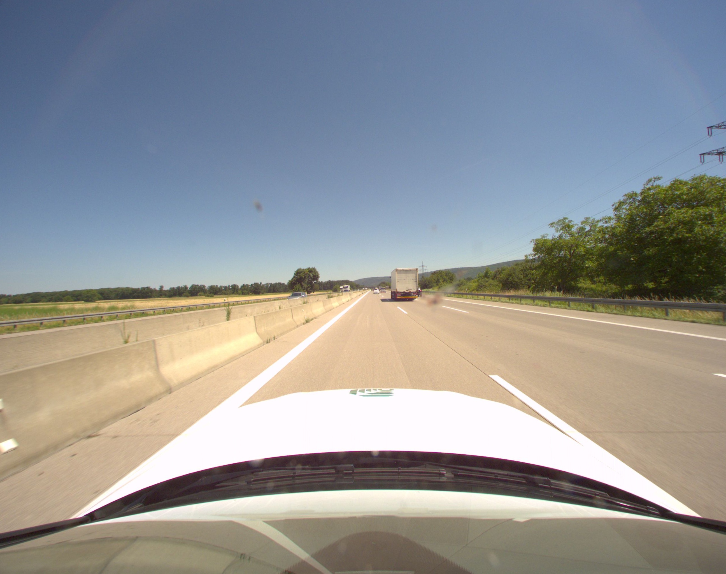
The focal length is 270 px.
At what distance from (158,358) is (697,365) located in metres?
9.35

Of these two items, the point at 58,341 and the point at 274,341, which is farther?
the point at 274,341

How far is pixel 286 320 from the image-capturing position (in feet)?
33.9

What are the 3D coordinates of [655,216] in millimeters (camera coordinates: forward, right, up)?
(20119, 21319, 5013)

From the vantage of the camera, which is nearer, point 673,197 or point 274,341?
point 274,341

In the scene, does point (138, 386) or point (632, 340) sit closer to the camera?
point (138, 386)

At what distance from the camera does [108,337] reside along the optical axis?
571cm

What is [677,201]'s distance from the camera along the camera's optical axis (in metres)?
20.0

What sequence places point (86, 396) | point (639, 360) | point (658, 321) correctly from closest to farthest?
point (86, 396)
point (639, 360)
point (658, 321)

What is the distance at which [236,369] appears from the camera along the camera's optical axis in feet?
17.4

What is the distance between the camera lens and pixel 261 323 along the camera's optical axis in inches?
319

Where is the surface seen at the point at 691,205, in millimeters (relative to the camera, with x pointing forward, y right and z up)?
(18713, 22247, 5446)

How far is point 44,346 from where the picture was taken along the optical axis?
15.1 feet

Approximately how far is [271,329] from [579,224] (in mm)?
32730

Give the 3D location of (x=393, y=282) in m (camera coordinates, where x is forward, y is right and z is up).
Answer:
(34.77, 3.30, 0.40)

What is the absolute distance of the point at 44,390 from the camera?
2.75 metres

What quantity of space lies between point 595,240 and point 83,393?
30895mm

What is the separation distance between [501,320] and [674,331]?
201 inches

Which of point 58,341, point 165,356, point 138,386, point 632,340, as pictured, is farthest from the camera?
point 632,340

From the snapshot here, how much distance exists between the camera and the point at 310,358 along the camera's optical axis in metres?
6.03

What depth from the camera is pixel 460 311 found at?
56.6ft

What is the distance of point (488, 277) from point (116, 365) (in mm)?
59622

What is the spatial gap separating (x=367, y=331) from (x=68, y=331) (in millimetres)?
7347
